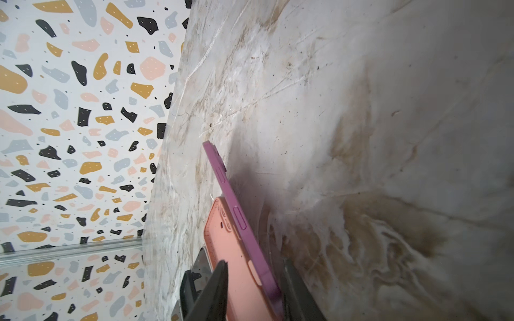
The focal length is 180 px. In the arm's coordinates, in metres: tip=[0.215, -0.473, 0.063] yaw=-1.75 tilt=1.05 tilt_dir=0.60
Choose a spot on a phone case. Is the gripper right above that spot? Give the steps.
Phone case: pixel (249, 306)
Where the gripper would land: (310, 256)
Gap right in the picture ≈ -0.073 m
Gap up in the picture ≈ -0.056 m
Picture right, in the arm's axes = (cos(yaw), sin(yaw)) = (cos(-1.75), sin(-1.75)) = (-0.178, -0.984)
Picture up, in the arm's axes = (-sin(yaw), cos(yaw)) = (0.984, -0.178)
Move = gap right · picture right + gap up · picture up = -0.073 · (-0.178, -0.984) + (-0.056) · (0.984, -0.178) = (-0.042, 0.082) m
Target = tip + move = (0.215, -0.473) + (-0.042, 0.082) = (0.173, -0.391) m
Distance to move = √((-0.042)² + 0.082²) = 0.092 m
Lined up (within 0.02 m)? 0.092 ≥ 0.02, so no
